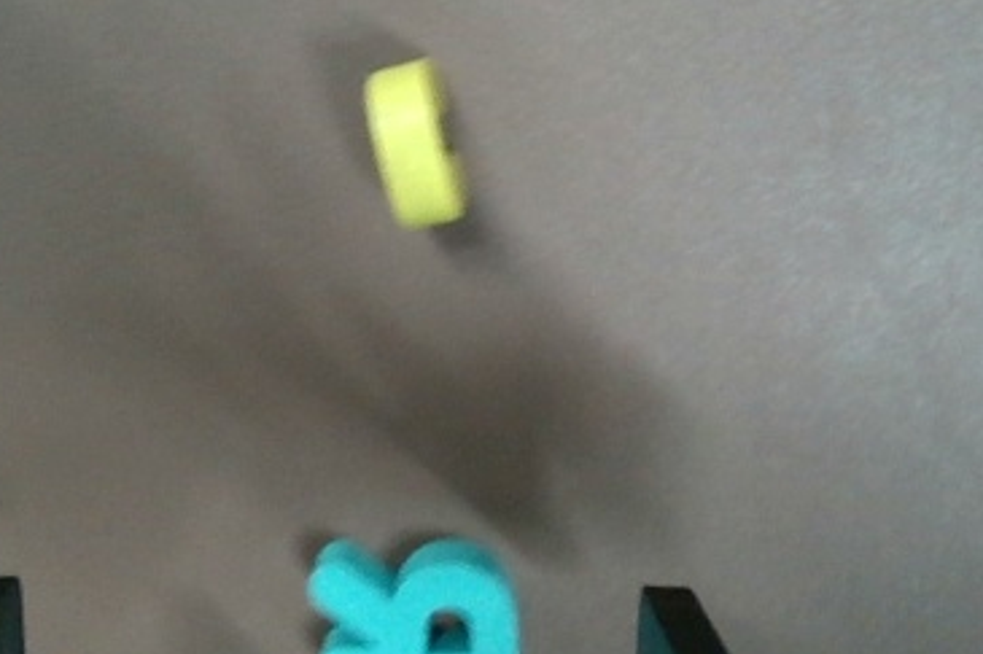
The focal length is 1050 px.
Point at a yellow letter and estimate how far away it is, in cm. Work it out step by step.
Location: (416, 143)
Opposite edges: (394, 67), (433, 226)
Size in pixels = sqrt((433 - 394)^2 + (226 - 67)^2) = 164 px
Real size: about 2.3 cm
Distance from the camera = focal length * real size / size in pixels = 1050 * 2.3 / 164 = 14.7 cm
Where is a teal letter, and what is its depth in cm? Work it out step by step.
Location: (416, 623)
Opposite edges: (327, 619), (518, 619)
Size in pixels = 518 - 327 = 191 px
Real size: about 3.2 cm
Distance from the camera = focal length * real size / size in pixels = 1050 * 3.2 / 191 = 17.6 cm
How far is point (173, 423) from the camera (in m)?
0.178
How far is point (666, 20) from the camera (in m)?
0.156
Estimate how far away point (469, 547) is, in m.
0.176
